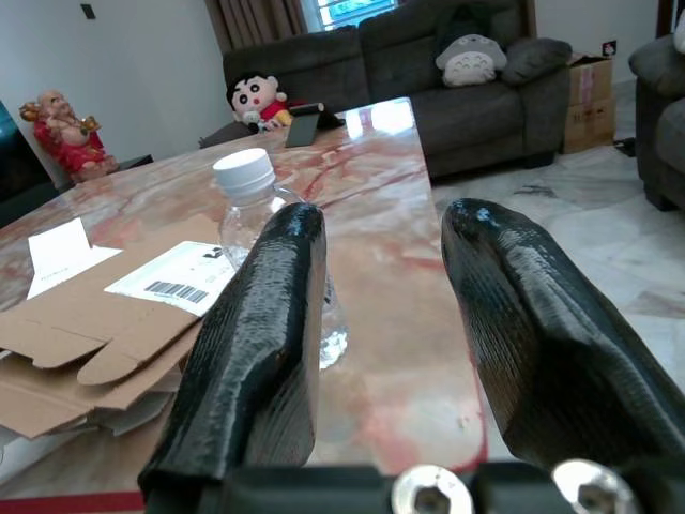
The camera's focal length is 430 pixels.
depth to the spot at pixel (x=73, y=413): 8.8 inches
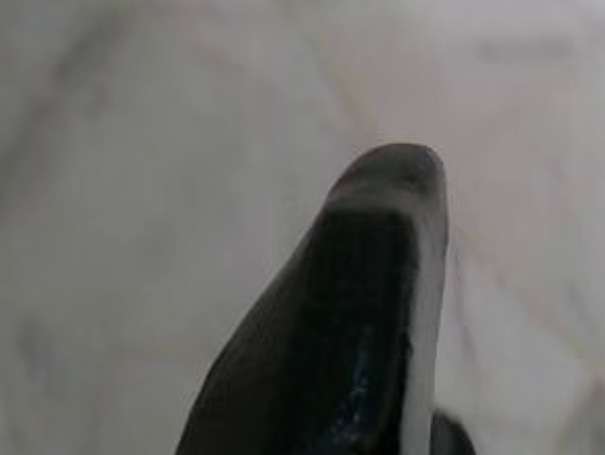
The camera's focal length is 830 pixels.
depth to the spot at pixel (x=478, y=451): 25.8 inches
